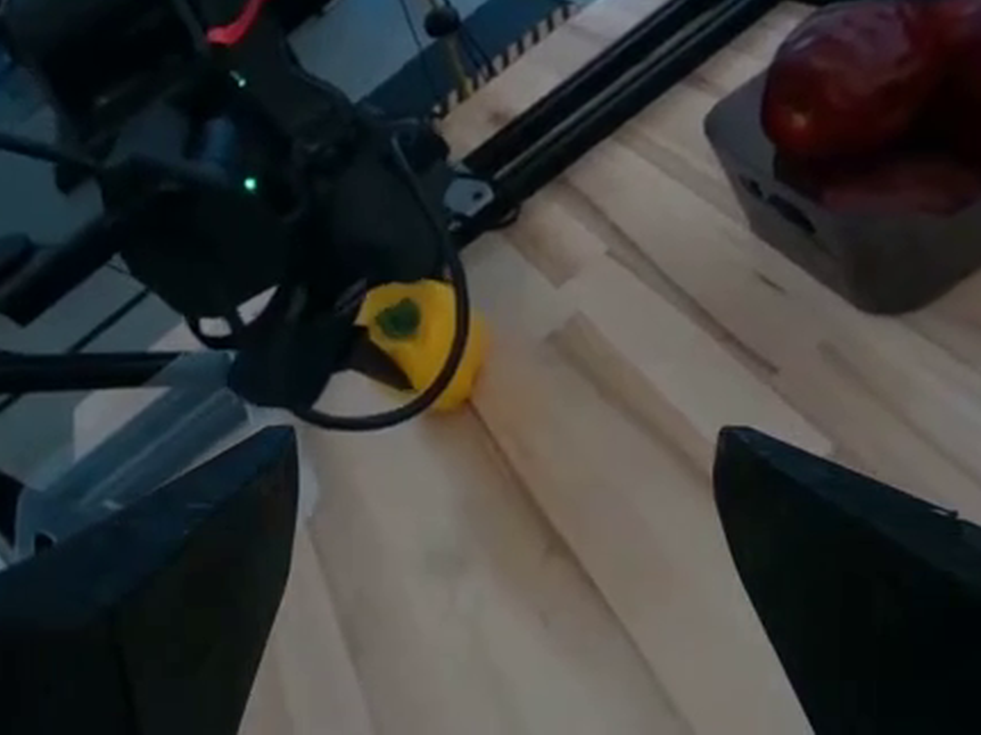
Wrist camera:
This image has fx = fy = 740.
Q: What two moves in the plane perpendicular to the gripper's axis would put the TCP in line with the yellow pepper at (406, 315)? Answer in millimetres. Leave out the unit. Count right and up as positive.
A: -34, -88
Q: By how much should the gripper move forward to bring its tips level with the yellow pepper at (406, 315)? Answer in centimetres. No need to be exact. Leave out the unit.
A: 31
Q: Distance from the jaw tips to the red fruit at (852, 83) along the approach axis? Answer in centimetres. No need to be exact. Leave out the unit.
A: 26
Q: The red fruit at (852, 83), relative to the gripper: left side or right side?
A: right
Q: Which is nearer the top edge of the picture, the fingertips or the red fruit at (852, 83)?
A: the red fruit at (852, 83)
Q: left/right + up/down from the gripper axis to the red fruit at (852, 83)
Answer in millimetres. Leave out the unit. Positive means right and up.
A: 176, 44
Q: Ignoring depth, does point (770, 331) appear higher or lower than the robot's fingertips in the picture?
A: higher
